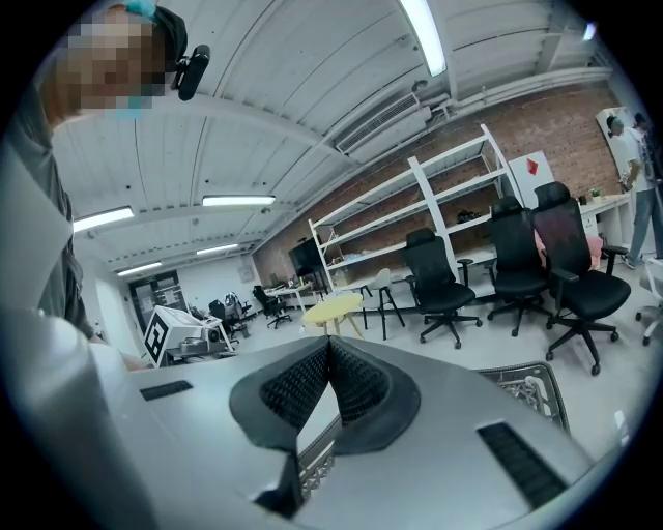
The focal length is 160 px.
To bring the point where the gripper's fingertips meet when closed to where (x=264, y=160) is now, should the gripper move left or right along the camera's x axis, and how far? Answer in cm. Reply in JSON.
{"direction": "left", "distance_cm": 97.7}

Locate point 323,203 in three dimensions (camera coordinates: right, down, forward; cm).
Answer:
(-18.9, -123.1, 322.2)

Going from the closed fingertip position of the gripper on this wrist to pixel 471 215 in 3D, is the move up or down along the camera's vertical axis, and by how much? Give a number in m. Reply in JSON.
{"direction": "up", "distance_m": 0.564}

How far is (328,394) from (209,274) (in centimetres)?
509.5

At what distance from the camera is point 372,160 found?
2.278m

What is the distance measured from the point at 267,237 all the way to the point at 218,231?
4.945 feet

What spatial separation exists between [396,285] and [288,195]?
2907 millimetres

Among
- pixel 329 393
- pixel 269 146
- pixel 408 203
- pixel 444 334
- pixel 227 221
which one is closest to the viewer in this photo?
pixel 329 393

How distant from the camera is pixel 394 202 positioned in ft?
7.613

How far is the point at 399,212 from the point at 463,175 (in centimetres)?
115.7

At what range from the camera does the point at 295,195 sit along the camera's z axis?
10.997 ft

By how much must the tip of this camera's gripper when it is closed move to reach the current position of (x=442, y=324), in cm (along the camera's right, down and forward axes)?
(111.5, 59.0, 120.3)

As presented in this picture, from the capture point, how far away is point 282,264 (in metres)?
4.655

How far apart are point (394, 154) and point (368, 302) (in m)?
2.327

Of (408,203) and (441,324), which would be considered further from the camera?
(408,203)

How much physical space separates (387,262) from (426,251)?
3.389ft

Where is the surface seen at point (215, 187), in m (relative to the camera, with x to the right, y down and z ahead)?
(-1.841, -1.152, 1.991)

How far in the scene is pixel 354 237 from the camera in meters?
2.899

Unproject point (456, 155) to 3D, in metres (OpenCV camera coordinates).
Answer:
(1.488, -1.264, 1.363)

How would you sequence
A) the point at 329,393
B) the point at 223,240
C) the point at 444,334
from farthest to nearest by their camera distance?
the point at 223,240 → the point at 444,334 → the point at 329,393

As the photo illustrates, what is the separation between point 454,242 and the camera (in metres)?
1.893

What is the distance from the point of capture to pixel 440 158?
135.4 centimetres

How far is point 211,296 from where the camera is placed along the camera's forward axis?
13.727 feet

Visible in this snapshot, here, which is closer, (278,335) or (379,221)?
(379,221)

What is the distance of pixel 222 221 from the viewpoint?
3.080m

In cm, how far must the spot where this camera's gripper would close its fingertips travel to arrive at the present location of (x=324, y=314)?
124.8

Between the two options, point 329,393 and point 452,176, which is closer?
point 329,393
